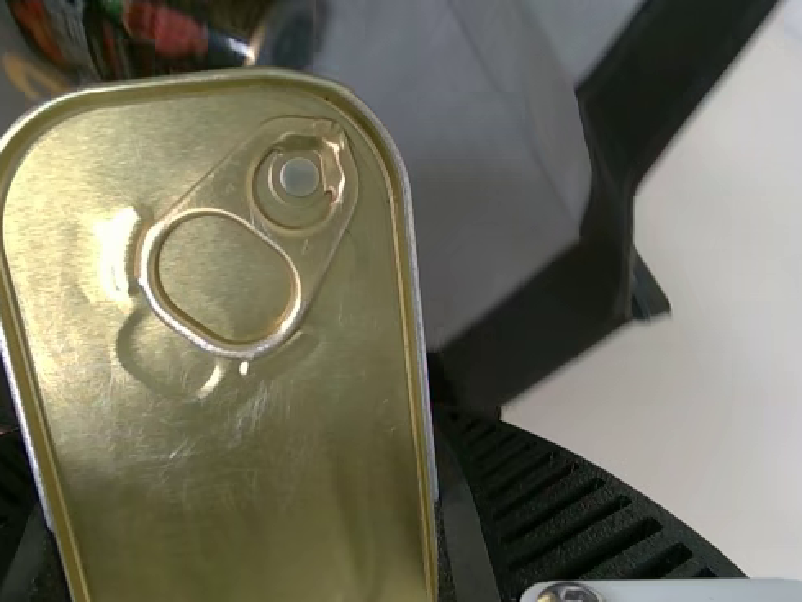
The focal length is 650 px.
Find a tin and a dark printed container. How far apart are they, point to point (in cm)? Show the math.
Tin: at (264, 576), depth ≈ 9.0 cm
Dark printed container: at (167, 20), depth ≈ 24.3 cm
Offset across the image ≈ 17.1 cm
Depth offset = 24.3 − 9.0 = 15.3 cm
Distance = √(offset across the image² + depth offset²) = √(17.1² + 15.3²) = 22.9 cm
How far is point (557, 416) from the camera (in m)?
0.258
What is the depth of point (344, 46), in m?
0.286
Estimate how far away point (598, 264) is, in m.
0.172
